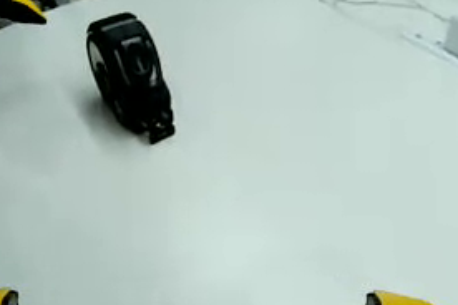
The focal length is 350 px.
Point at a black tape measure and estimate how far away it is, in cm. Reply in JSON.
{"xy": [123, 55], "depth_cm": 26.2}
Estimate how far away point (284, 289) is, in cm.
17.5
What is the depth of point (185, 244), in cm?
20.3
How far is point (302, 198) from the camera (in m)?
0.22
